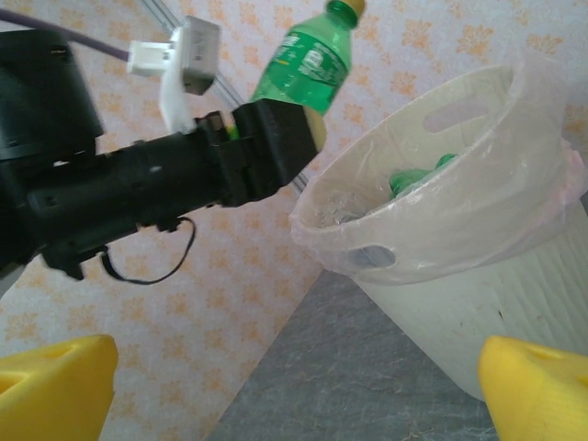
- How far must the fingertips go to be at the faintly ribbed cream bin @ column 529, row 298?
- 289 mm.
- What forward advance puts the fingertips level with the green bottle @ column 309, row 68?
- 232 mm.
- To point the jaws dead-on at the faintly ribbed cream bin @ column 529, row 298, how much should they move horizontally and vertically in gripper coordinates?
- 197 mm right, 122 mm down.
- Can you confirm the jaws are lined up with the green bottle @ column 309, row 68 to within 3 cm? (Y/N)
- N.
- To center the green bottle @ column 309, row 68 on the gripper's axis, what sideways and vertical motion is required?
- 8 mm right, 55 mm up.
